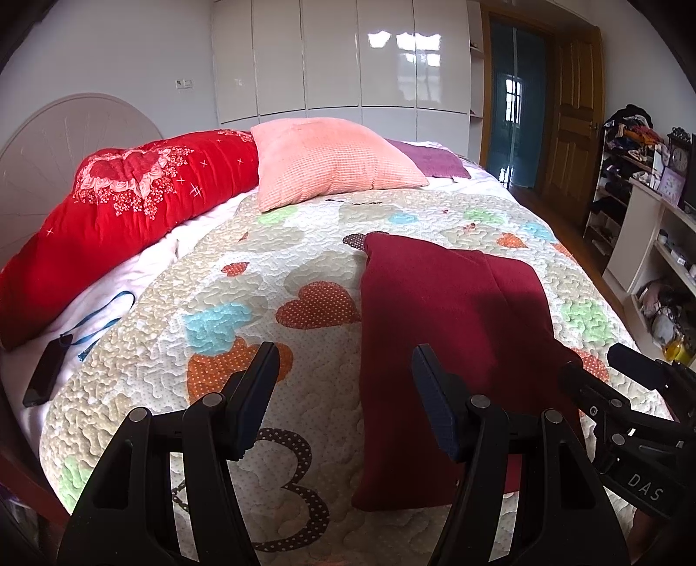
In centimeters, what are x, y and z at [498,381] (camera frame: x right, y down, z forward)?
(11.0, 6.8, 16.0)

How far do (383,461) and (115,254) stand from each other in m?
0.572

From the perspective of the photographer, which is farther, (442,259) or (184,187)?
(184,187)

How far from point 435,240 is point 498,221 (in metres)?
0.183

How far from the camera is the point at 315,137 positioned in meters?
0.561

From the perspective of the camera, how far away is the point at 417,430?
14.3cm

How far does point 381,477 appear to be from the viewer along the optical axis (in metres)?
0.128

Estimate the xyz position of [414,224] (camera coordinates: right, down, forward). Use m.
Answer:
(0.131, -0.115, 0.479)

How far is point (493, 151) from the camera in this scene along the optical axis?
8.109ft

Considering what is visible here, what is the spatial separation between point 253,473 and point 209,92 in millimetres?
2628

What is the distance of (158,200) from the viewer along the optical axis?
0.452 m

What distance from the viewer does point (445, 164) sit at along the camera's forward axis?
766 mm

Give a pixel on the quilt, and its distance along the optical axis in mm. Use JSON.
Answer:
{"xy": [261, 279], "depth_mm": 367}

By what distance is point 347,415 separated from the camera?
0.200 meters

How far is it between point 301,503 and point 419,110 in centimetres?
223.8

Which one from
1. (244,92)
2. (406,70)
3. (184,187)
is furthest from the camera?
(244,92)

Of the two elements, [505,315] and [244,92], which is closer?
[505,315]

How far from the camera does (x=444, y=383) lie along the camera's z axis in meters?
0.085
